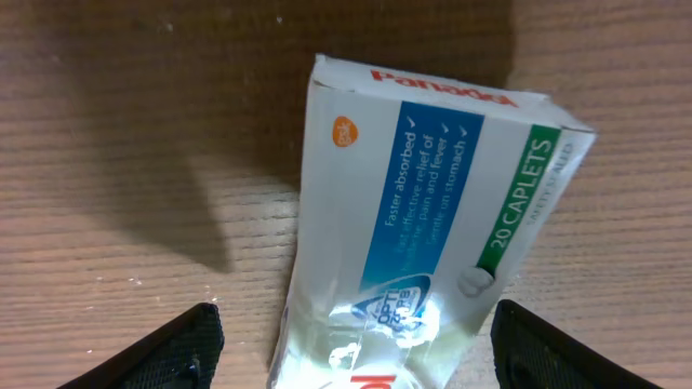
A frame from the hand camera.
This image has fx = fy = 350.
The range from the camera to the white Panadol caplet box at column 421, row 216 is 7 cm.
The camera depth at the spot at column 187, row 128 is 9 cm.
From the viewpoint of this photo, the spot at column 461, row 89 is 7 cm away.
Seen from the camera, the spot at column 244, row 104 lies at a depth of 9 cm.
